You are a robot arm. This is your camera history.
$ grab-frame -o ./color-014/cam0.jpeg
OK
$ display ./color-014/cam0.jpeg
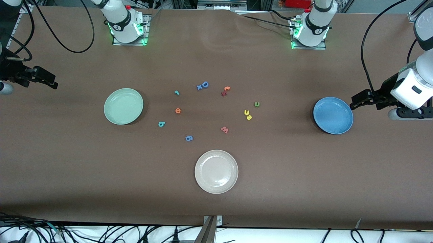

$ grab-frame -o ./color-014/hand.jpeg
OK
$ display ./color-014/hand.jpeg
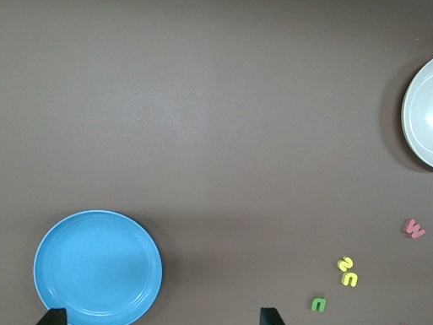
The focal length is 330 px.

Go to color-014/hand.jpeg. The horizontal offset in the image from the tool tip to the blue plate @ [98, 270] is 5.2 inches to the left.
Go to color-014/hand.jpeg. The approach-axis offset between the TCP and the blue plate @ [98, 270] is 14.2 inches.
